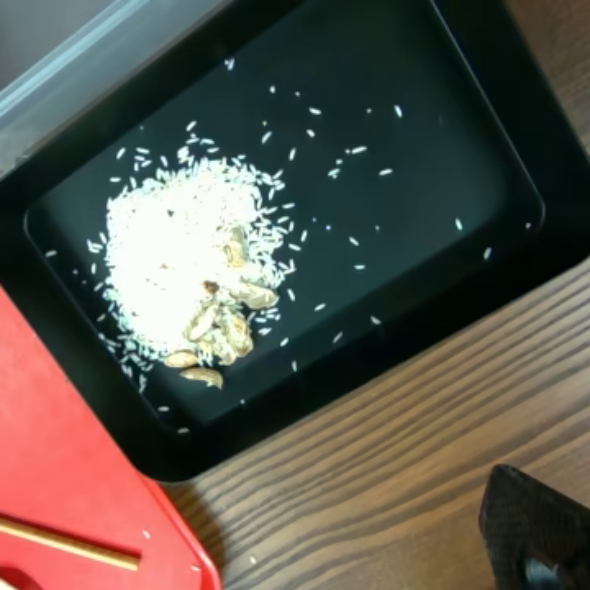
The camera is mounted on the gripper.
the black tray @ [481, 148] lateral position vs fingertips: Right by 13.1 centimetres
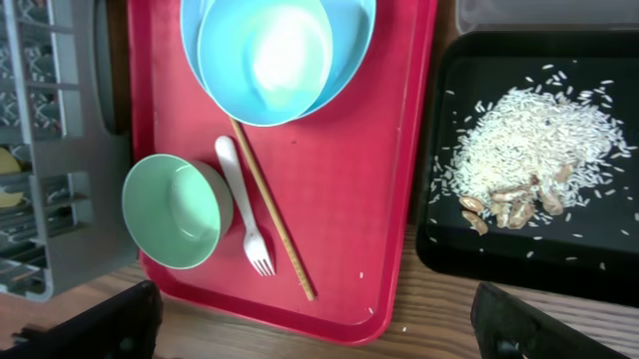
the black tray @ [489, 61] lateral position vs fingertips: Right by 13.8 centimetres
